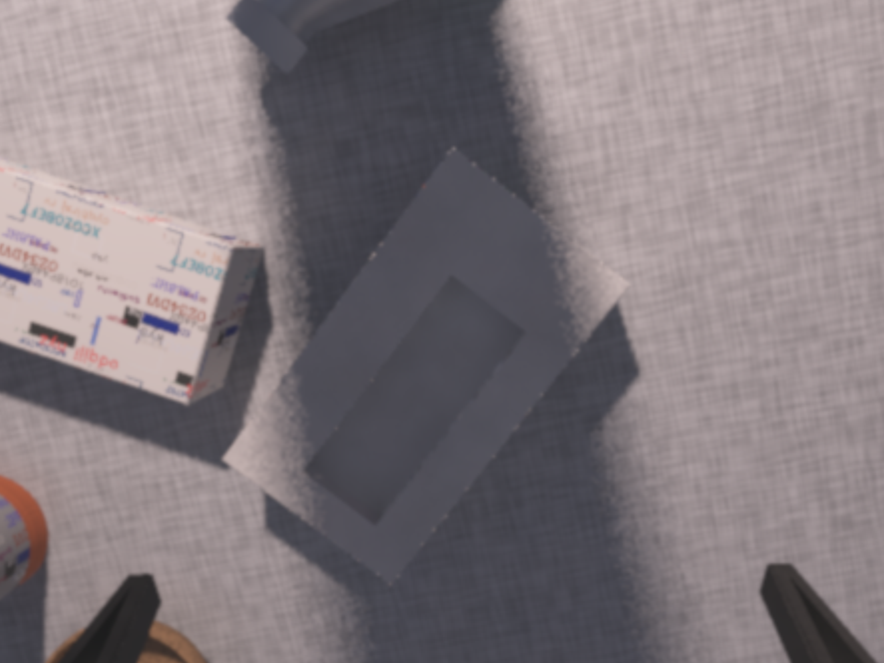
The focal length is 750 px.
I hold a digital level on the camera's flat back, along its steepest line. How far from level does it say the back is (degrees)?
7
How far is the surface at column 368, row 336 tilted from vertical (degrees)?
90
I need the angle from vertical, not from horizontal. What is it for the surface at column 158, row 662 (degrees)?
90
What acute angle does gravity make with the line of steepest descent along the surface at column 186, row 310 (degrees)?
90
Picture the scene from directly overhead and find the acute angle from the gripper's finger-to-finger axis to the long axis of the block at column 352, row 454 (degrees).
52
